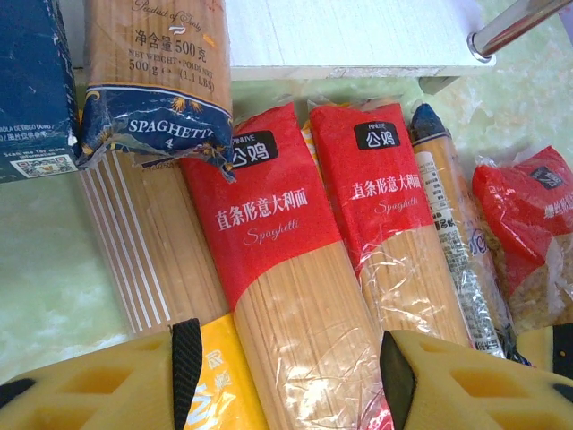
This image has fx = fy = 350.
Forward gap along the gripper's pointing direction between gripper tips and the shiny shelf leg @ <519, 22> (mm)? 267 mm more.
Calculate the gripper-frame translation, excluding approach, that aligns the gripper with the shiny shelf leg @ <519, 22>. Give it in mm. Roughly 188 mm right and 70 mm up.
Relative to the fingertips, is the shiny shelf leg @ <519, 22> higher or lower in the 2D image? In the 2D image, the shiny shelf leg @ <519, 22> appears higher than the fingertips.
